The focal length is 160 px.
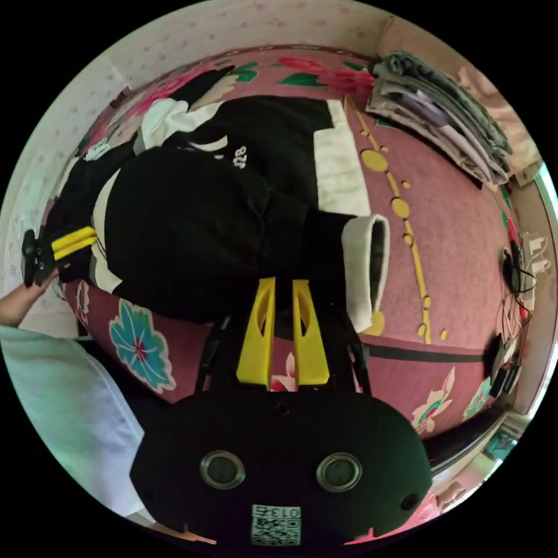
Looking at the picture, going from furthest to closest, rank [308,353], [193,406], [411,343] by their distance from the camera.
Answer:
[411,343], [308,353], [193,406]

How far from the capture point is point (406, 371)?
177mm

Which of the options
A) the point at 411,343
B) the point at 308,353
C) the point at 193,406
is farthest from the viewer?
the point at 411,343

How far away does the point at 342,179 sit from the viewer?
0.19 meters

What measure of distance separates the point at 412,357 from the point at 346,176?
0.914 feet

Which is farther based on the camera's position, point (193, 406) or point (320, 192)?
point (320, 192)

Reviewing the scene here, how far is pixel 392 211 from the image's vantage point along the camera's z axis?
0.650 ft

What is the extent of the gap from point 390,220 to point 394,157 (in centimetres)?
15.4

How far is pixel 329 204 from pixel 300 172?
5.8 cm

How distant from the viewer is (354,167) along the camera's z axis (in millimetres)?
193

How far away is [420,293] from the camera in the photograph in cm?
18.5

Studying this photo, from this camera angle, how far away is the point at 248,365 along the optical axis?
6.5 cm

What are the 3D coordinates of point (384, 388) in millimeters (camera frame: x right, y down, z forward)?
(150, 153, 178)

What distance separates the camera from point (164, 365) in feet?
0.69

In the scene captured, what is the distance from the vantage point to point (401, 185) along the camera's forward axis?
0.20 metres

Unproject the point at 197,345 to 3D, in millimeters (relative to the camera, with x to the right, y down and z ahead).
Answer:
(-119, 90, 206)

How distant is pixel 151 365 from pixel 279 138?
424mm

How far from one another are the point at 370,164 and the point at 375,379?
1.105ft

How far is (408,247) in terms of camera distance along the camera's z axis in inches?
7.55

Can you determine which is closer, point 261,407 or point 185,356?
point 261,407

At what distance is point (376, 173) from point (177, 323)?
39.3 centimetres

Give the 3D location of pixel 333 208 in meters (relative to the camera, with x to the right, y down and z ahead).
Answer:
(0.067, -0.094, 0.188)

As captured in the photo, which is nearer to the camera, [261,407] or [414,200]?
[261,407]
